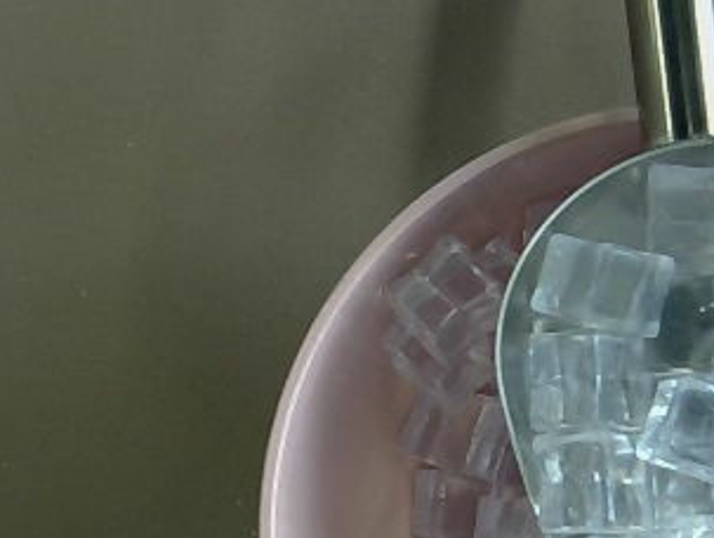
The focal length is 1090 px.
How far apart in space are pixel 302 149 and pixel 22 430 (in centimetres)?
12.8

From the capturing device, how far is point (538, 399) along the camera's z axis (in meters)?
0.26

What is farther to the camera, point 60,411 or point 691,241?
point 60,411

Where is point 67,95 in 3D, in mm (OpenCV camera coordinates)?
(-96, -57, 363)

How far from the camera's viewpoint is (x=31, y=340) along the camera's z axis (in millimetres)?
348

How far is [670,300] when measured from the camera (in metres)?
0.27

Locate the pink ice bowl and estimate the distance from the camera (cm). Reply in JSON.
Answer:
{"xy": [352, 475], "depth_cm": 30.3}

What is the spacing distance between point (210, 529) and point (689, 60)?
0.20m

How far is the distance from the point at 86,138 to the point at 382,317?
13.4cm

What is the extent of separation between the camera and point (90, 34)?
1.206 ft

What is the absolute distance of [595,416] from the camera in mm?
258

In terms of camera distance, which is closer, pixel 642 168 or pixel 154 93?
pixel 642 168

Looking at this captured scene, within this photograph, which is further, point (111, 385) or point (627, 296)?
point (111, 385)

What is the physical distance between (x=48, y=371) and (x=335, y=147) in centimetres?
11.8

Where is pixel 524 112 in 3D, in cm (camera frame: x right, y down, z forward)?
(5.5, -5.1, 36.6)

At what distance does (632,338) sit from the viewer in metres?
0.26

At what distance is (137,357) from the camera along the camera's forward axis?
347 millimetres

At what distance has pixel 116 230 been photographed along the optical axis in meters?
0.35
